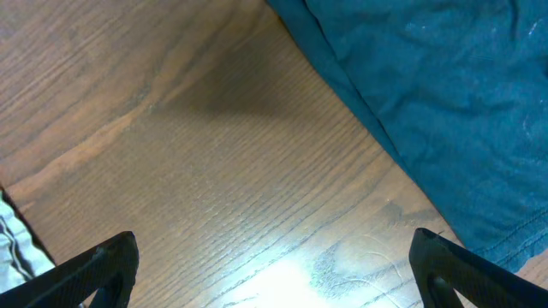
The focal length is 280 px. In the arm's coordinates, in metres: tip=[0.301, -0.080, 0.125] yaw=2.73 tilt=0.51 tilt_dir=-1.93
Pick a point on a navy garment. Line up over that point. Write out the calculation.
Navy garment: pixel (432, 64)
Spot straight below the gripper: (277, 207)
Error right in the image ≈ 0.130 m
Error up in the image ≈ 0.119 m
Image right, in the arm's axes = (cos(yaw), sin(yaw)) = (cos(2.73), sin(2.73)) = (-0.916, 0.400)
Image up, in the arm's axes = (-sin(yaw), cos(yaw)) = (-0.400, -0.916)
Move = error right × image right + error up × image up = 0.130 × (-0.916, 0.400) + 0.119 × (-0.400, -0.916) = (-0.167, -0.057) m
New position = tip + move = (0.301, -0.080) + (-0.167, -0.057) = (0.134, -0.137) m
Distance to move = √((-0.167)² + (-0.057)²) = 0.176 m
Lined up already (within 0.02 m)? 0.176 ≥ 0.02, so no
